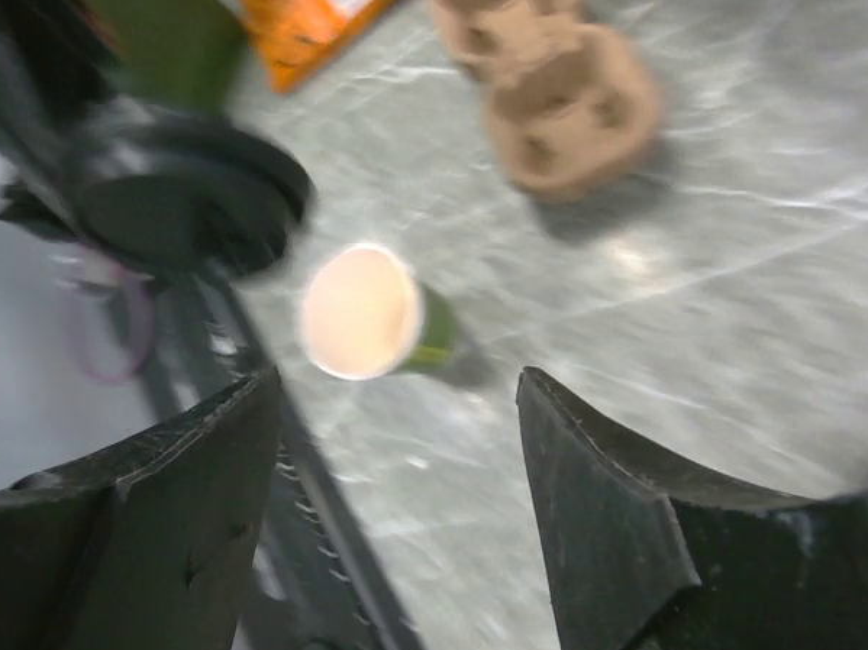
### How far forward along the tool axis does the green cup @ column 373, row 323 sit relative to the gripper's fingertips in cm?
16.4 centimetres

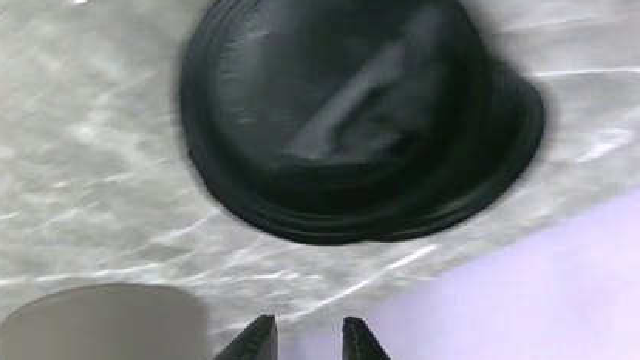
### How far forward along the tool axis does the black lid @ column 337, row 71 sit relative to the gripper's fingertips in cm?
7.5 centimetres

